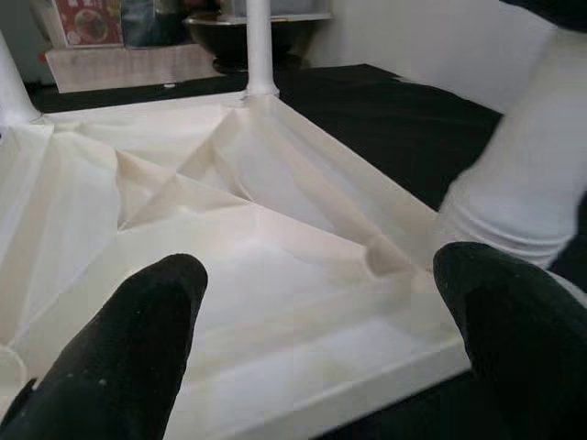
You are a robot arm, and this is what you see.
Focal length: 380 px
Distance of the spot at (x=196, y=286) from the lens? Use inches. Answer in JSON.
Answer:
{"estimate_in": 4}
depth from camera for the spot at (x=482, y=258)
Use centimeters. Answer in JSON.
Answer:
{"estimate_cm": 9}
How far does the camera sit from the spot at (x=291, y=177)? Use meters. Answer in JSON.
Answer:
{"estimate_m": 0.37}
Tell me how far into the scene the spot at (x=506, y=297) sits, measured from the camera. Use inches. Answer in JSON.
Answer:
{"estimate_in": 3}
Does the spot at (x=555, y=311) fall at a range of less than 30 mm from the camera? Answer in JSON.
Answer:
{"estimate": false}
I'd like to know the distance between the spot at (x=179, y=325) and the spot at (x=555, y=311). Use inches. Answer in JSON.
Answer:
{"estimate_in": 3}
